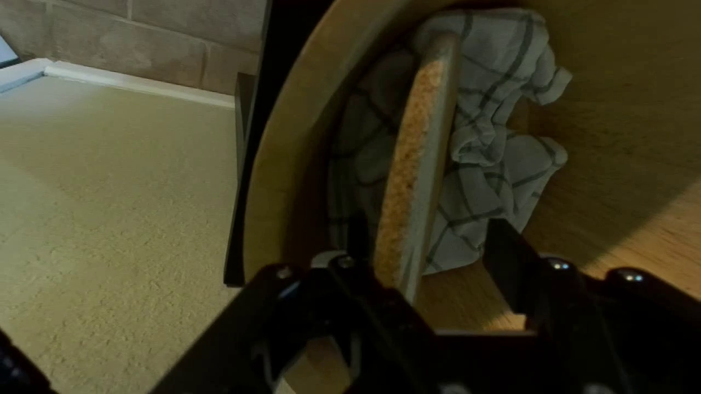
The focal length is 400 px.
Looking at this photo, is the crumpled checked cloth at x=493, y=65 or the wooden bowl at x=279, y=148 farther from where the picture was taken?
The crumpled checked cloth is more distant.
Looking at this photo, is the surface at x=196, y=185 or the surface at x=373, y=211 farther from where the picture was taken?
The surface at x=196, y=185 is more distant.
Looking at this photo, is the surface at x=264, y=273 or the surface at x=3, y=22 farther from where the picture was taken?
The surface at x=3, y=22 is more distant.
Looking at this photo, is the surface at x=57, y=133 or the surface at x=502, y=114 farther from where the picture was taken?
The surface at x=57, y=133 is more distant.
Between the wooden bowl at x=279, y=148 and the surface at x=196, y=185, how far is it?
Just about 0.392 m.
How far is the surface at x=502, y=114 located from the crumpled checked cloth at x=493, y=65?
Close to 0.050 m.
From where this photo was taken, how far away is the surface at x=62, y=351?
Estimated at 0.242 m.
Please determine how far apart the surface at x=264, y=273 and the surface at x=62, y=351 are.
Close to 0.207 m.
